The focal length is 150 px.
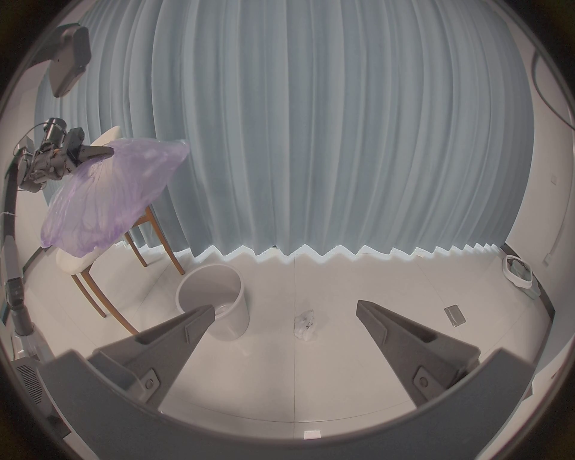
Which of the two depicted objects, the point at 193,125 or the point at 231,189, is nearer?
the point at 193,125

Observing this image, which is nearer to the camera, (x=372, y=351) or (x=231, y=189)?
(x=372, y=351)

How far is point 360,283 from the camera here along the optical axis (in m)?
0.70

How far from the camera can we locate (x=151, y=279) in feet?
2.33

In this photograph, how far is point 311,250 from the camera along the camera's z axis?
35.85 inches

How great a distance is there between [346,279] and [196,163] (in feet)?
3.06

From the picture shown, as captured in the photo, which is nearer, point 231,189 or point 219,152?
point 219,152

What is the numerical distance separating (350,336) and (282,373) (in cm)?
28.7

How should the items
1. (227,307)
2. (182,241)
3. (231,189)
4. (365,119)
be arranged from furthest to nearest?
(182,241)
(231,189)
(227,307)
(365,119)

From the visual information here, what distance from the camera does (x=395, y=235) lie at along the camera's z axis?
0.76 m

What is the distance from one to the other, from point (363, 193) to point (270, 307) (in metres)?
0.66

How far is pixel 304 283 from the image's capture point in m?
0.72

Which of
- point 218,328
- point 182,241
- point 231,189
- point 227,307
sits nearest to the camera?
point 218,328

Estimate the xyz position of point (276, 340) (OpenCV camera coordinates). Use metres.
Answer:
(-0.040, 0.415, 0.508)

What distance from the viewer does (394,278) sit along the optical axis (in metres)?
0.70

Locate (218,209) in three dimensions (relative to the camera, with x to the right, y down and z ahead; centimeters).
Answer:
(-34.5, -10.8, 74.2)

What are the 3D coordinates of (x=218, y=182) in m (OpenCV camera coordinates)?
(-0.329, -0.233, 0.686)

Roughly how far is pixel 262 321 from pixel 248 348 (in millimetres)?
123

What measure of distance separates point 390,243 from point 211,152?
1.04m

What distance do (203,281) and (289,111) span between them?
70.0cm

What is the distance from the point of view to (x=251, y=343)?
1.639 feet

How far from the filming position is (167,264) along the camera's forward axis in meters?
0.82

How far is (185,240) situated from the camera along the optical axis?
0.88 meters
